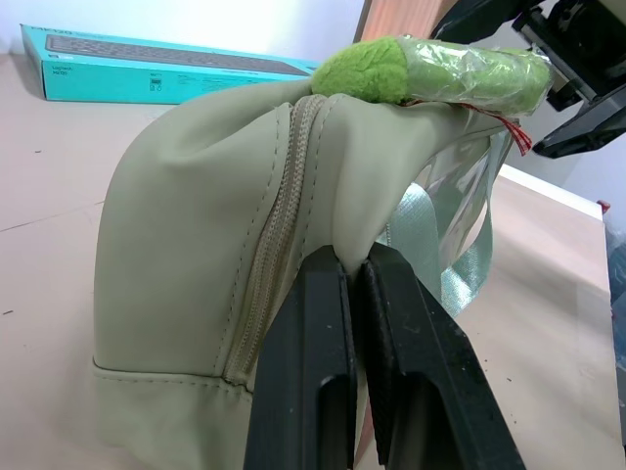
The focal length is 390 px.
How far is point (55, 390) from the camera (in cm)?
16.3
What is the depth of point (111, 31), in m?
0.597
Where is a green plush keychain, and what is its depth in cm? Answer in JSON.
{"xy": [389, 69], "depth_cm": 9.9}
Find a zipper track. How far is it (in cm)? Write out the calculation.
Location: (264, 281)
Edges: (241, 380), (314, 95)
Apparent size = √((314 − 241)² + (380 − 95)²) = 294 px
Actual size ≈ 8.0 cm
Distance from the camera = focal length × actual size / apparent size = 390 × 8.0 / 294 = 10.6 cm
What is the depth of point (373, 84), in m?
0.101
